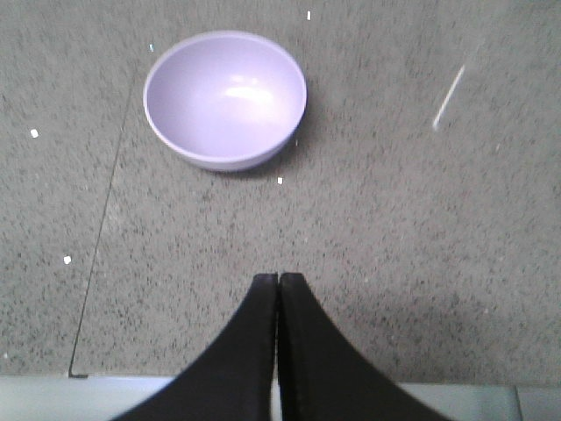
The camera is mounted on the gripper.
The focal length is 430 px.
What translation, sideways and vertical only, points the jaws at the lilac bowl? Report lengths in metres. -> left 0.048 meters and up 0.016 meters
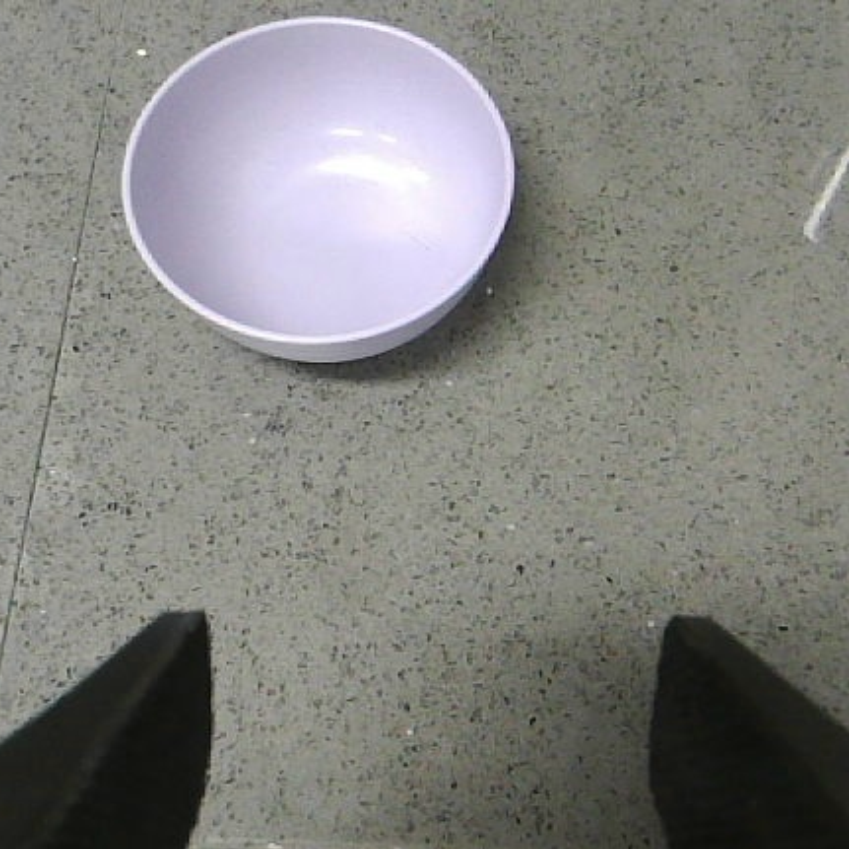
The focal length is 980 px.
What translation, sideways and vertical only, points the jaws at the bowl? Report lengths in metres. -> left 0.043 meters and up 0.033 meters
